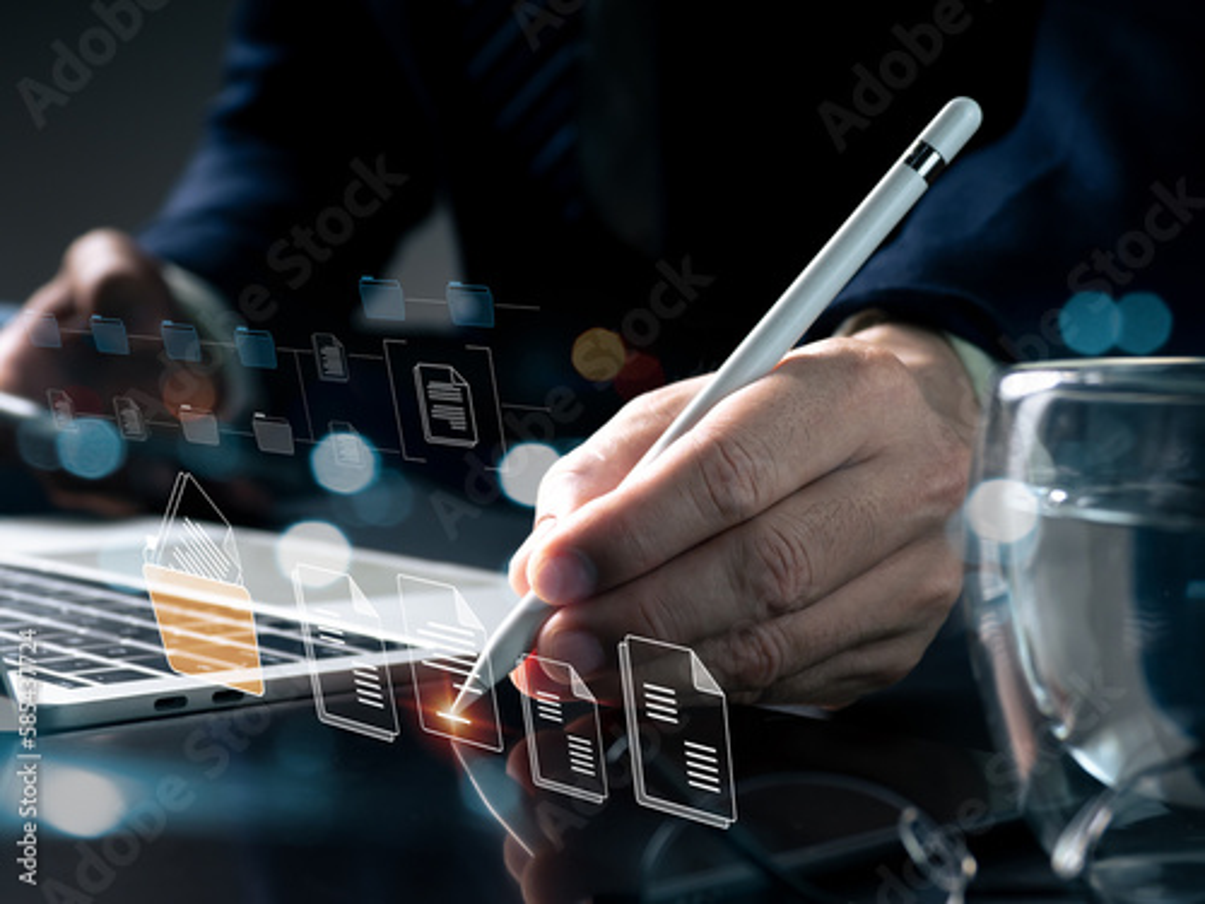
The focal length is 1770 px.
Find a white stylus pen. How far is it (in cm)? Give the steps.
Pixel: (777, 329)
Edge pixels: (454, 709), (974, 102)
Apparent span = √((974 − 454)² + (709 − 102)²) = 799 px
Actual span ≈ 16.3 cm
Distance = focal length × actual span / apparent span = 1770 × 16.3 / 799 = 36.1 cm
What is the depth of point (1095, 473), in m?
0.274
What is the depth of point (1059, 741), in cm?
28.2
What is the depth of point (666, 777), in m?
0.334
